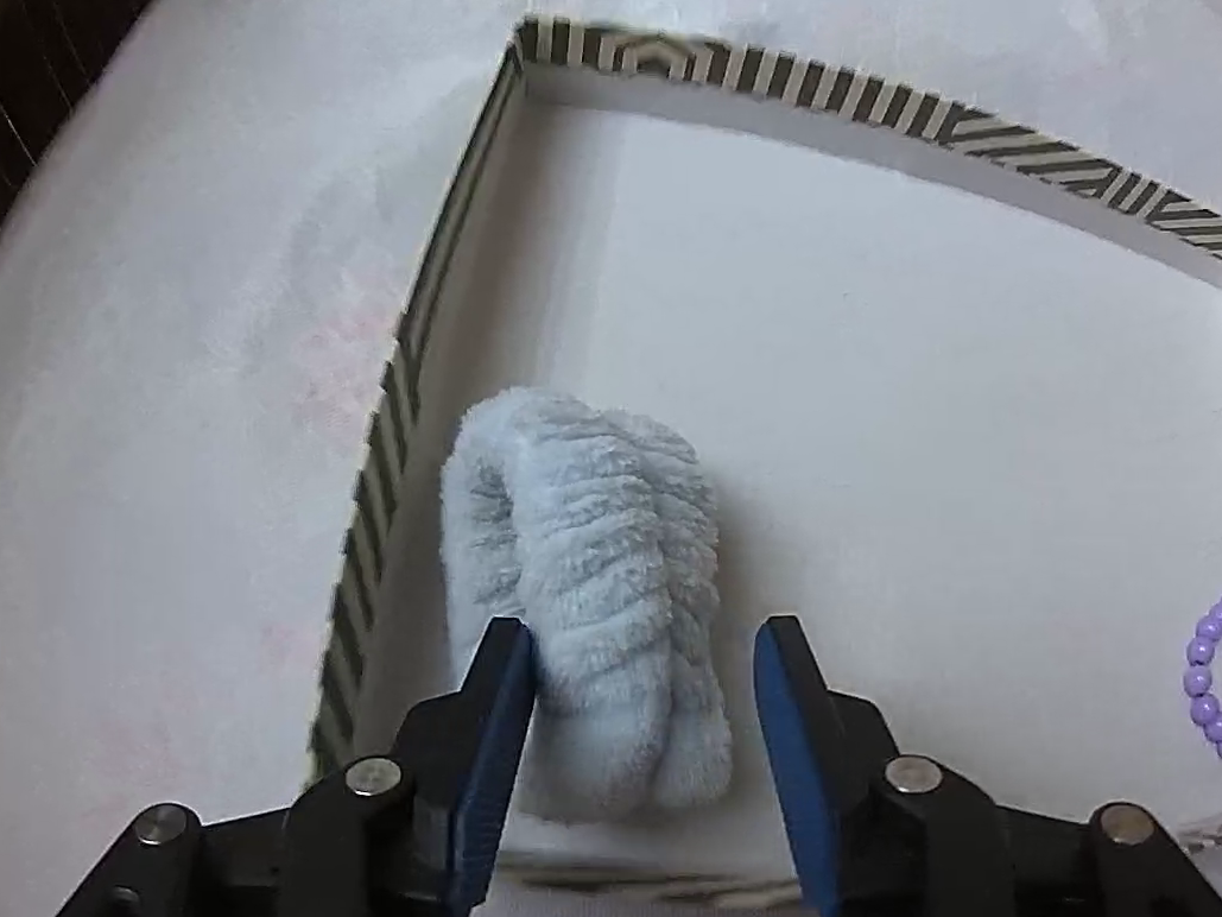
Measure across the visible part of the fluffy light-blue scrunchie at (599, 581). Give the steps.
Physical size: about 5.0 cm
Edge pixels: (446, 614), (719, 593)
Apparent size = sqrt((719 - 446)^2 + (614 - 593)^2) = 274 px
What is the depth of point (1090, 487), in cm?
19.4
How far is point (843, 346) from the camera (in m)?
0.200
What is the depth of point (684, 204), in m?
0.213
